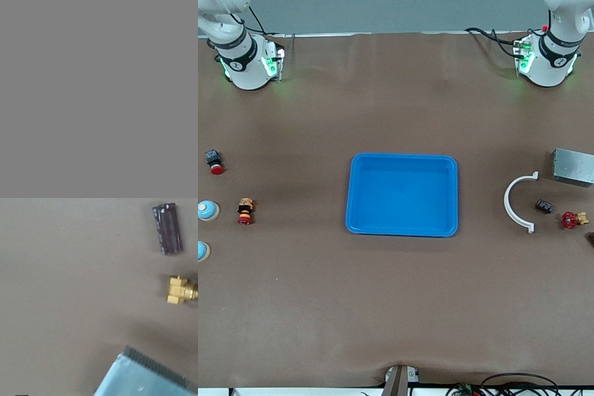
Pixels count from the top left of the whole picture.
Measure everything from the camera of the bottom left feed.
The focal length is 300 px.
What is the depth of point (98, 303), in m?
0.430
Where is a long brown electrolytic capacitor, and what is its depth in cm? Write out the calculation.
Location: (168, 229)
Edge pixels: (163, 204), (172, 254)
Apparent size = sqrt((172 - 163)^2 + (254 - 204)^2) = 51 px
Physical size: about 6.3 cm
Depth = focal length * physical size / apparent size = 300 * 6.3 / 51 = 37.1 cm
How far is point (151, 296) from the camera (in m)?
0.421
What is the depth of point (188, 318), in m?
0.425
